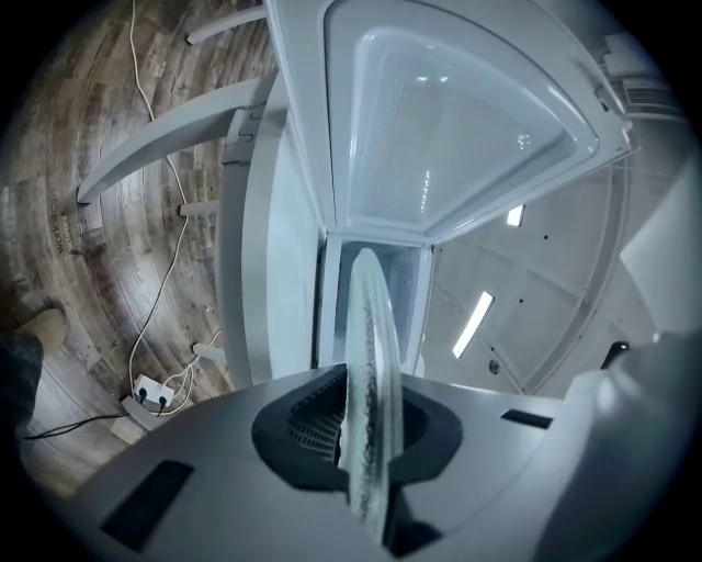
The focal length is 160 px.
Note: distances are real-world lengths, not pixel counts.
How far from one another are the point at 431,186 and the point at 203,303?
1146mm

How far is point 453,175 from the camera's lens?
135mm

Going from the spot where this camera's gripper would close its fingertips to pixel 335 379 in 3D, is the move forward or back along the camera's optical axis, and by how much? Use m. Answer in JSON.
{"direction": "back", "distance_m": 0.021}

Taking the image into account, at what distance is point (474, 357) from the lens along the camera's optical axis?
8.792ft

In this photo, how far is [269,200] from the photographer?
4.43 inches

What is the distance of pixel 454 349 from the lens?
256.9 cm

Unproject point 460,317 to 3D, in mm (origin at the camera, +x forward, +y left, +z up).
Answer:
(3360, -2437, -832)

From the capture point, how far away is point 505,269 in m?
2.453

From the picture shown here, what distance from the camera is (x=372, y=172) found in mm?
155

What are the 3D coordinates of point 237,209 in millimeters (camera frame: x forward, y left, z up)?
(125, 105, 66)

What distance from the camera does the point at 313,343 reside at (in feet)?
1.223

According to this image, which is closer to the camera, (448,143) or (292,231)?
(448,143)

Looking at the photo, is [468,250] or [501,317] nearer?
[501,317]

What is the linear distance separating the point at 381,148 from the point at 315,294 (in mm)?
301

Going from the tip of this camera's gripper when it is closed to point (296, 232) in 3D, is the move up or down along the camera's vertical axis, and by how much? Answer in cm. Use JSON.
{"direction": "up", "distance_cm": 11.3}

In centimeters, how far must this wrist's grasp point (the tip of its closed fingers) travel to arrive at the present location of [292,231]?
14.8

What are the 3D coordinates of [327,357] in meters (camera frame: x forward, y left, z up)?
(0.350, 0.059, -0.171)

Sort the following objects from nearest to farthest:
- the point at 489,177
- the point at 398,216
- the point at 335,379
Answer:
1. the point at 335,379
2. the point at 489,177
3. the point at 398,216

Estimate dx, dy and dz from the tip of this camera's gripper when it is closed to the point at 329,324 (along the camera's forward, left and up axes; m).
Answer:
(0.235, 0.059, -0.039)

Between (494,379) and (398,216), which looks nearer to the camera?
(398,216)

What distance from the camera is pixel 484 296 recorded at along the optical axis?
2098mm

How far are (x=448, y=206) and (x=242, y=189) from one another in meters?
0.242

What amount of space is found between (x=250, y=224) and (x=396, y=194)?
17.0 cm

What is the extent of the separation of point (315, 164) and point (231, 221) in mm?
96

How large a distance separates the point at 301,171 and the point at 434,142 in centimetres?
13.2

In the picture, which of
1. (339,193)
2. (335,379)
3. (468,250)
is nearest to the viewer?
(335,379)

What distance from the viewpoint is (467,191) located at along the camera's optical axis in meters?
0.155
